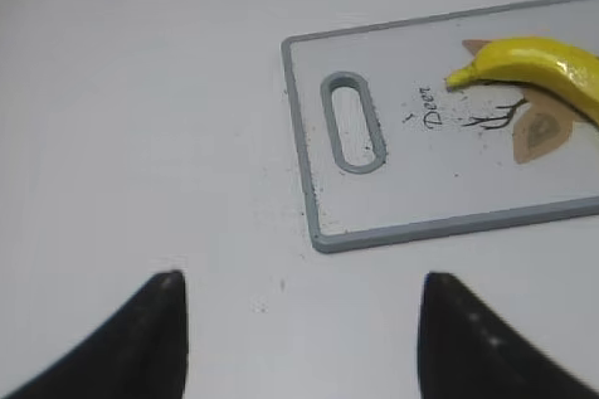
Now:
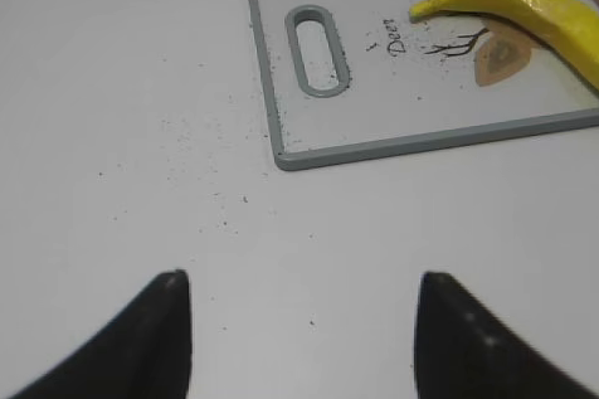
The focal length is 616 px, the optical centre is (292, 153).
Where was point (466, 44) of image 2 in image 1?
[504, 116]
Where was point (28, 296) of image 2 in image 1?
hidden
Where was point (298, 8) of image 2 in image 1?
[334, 74]
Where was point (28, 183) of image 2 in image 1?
[69, 260]
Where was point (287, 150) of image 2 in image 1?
[323, 232]
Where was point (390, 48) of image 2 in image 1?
[426, 120]
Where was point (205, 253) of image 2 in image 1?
[242, 341]
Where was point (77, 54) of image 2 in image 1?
[117, 123]
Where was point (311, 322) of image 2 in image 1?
out of view
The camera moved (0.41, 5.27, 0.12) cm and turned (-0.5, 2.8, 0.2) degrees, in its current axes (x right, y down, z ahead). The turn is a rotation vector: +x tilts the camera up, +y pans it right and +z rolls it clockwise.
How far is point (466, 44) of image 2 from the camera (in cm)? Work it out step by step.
Same point in image 1: (504, 116)
Lens distortion: small
With the camera's turn undone = (504, 116) rotated by (0.5, -2.8, -0.2) degrees = (471, 111)
Disparity in y = 111 - 44 = 67 px
Pixels from centre = 111 - 153 = -42 px
Depth = (focal length * move down - pixels from centre * move ahead) / disparity = (616 * 5.27 - (-42) * 0.12) / 67 = (3246.32 - (-5.04)) / 67 = 3251.36 / 67 = 48.5 cm
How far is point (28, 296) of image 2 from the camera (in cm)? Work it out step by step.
Same point in image 1: hidden, so can't triangulate
Depth ~ 37.8 cm
